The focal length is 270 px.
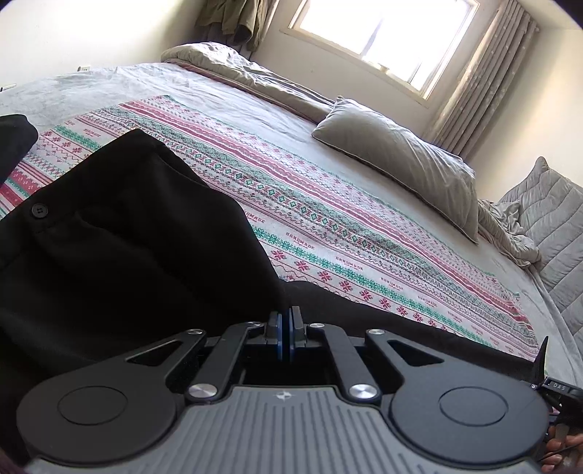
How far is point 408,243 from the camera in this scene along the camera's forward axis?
1.459 ft

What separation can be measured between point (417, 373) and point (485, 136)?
292.9 centimetres

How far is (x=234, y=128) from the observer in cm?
49.5

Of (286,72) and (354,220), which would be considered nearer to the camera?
(354,220)

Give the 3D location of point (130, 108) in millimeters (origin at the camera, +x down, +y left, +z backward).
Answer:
(-251, 279, -387)

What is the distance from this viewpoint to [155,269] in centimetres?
15.8

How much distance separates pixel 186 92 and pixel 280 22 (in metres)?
1.975

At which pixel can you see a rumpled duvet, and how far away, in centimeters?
(248,73), 89.2 centimeters

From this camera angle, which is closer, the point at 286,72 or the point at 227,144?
the point at 227,144

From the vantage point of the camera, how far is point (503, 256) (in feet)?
2.813

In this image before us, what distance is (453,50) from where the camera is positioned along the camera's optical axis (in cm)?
165.3

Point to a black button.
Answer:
(39, 210)

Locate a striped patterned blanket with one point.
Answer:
(328, 226)

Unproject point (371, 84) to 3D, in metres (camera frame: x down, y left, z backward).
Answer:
(-1.468, -0.785, -2.037)

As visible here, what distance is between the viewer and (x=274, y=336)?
104mm

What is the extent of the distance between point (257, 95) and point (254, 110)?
227mm

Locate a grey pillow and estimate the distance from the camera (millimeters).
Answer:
(401,160), 708 millimeters

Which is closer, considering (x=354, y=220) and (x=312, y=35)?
(x=354, y=220)

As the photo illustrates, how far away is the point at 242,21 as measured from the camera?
4.726ft

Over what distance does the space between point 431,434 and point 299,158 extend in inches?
20.77

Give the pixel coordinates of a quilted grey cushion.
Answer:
[547,219]

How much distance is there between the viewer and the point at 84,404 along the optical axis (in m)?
0.044
